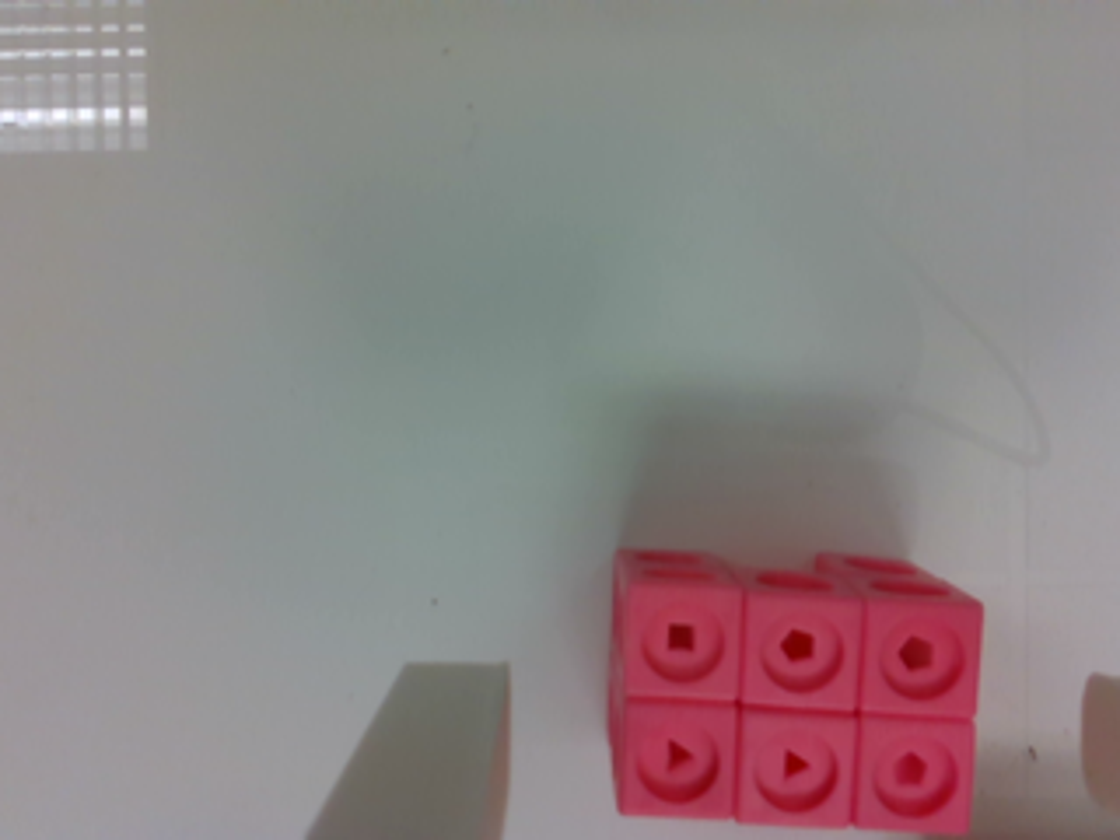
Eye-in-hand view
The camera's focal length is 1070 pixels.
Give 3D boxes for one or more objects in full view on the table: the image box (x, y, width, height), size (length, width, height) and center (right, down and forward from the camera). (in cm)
pink plastic cube block: [612, 550, 130, 150]; [2.0, 2.0, 3.8]; [2.0, 3.6, 19.8] cm
pink plastic cube block: [738, 570, 126, 144]; [2.1, 1.9, 3.8]; [4.0, 3.7, 19.8] cm

